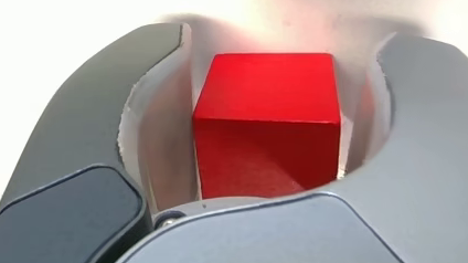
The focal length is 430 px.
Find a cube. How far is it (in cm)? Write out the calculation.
Location: (267, 119)
Edges: (193, 125), (340, 125)
Apparent size = 340 − 193 = 147 px
Actual size ≈ 3.9 cm
Distance = focal length × actual size ÷ apparent size = 430 × 3.9 ÷ 147 = 11.4 cm
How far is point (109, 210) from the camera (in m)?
0.067
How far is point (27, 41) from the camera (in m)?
0.173
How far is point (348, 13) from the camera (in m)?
0.138
